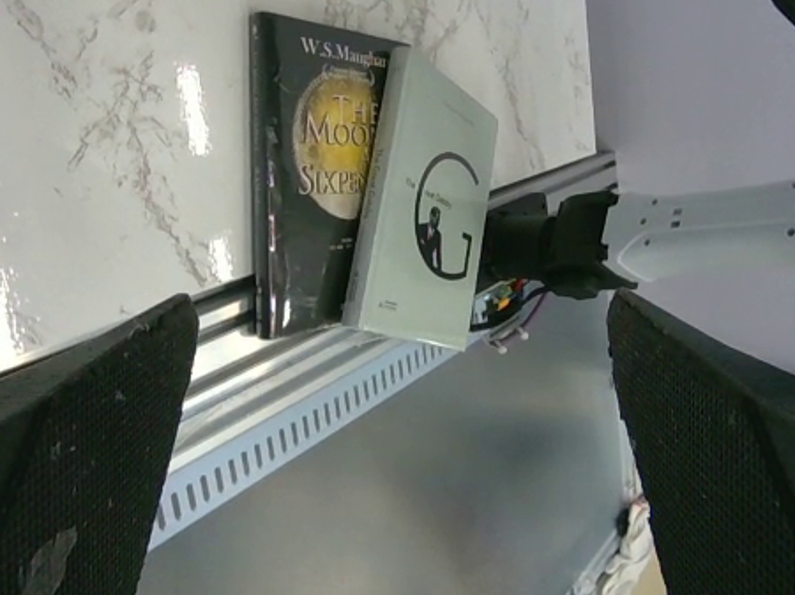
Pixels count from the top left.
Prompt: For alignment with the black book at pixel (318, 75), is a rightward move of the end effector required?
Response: No.

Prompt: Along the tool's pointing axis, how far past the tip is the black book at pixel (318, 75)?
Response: Approx. 30.2 cm.

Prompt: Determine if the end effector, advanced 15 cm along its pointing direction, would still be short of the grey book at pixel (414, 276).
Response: Yes.

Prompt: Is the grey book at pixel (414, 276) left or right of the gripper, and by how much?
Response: Right 0.9 cm.

